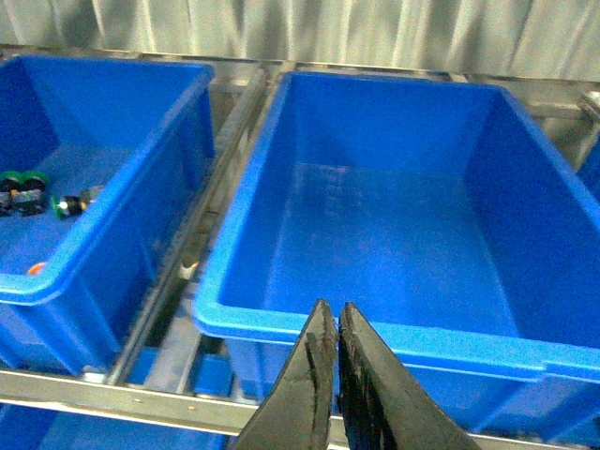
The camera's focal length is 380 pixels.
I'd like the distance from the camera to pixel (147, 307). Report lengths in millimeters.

450 mm

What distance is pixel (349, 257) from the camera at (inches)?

22.0 in

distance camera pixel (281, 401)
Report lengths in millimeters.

65 mm

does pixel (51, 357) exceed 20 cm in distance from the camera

yes

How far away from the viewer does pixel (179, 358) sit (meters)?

0.404 m

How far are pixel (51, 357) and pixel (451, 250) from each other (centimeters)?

53.2 cm

